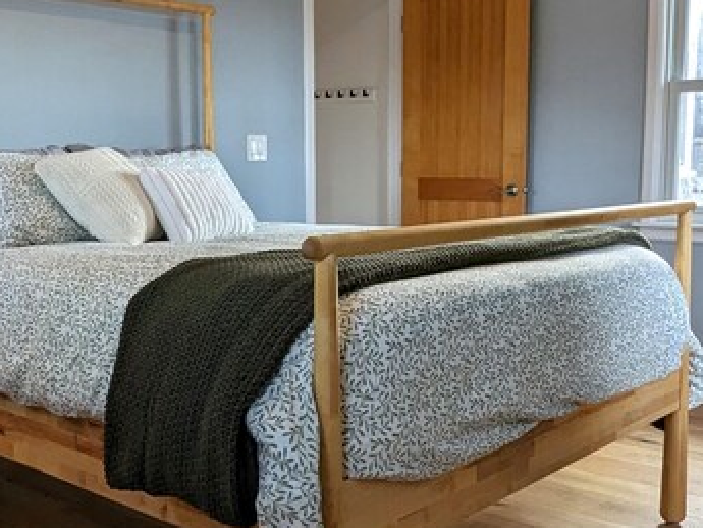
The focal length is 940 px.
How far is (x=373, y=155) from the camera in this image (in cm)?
506

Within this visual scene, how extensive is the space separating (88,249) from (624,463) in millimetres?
1933

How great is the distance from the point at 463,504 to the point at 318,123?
3698mm

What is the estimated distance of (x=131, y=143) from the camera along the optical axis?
359cm

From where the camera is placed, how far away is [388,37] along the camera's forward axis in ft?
15.9

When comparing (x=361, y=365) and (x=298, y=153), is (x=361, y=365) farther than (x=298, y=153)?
No

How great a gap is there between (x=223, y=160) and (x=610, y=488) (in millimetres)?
2019

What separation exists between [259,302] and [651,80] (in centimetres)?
307

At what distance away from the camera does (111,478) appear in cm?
174

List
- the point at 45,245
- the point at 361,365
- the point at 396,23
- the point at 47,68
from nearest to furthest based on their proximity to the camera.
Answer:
1. the point at 361,365
2. the point at 45,245
3. the point at 47,68
4. the point at 396,23

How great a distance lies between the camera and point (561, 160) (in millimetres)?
4478

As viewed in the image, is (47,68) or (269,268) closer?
(269,268)

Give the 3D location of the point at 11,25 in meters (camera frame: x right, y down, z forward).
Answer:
(-1.17, -0.82, 3.17)

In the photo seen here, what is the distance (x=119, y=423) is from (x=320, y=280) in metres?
0.52

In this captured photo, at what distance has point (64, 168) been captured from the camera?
2.82 metres

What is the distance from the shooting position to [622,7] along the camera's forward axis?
424 centimetres

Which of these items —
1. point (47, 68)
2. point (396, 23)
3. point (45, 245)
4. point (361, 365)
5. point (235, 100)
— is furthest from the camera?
point (396, 23)

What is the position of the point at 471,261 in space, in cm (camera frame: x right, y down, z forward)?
(25, 0, 200)

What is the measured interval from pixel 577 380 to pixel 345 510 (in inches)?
29.7

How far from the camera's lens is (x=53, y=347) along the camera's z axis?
1962 millimetres

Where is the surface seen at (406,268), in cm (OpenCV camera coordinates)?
(10, 1, 180)

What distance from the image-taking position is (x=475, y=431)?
1796 mm

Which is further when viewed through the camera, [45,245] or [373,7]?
[373,7]
